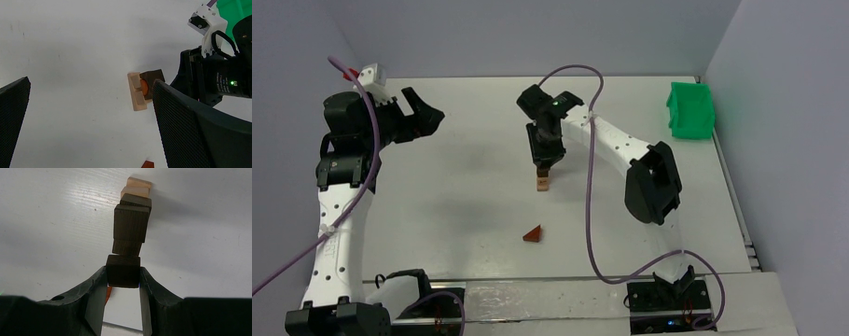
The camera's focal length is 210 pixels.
1. If the end effector travels 5 centimetres straight along where it's pointed, does it stop short of the small green light at (232,82)?
Yes.
2. Is the small green light at (232,82) right of the gripper or left of it?
Right.
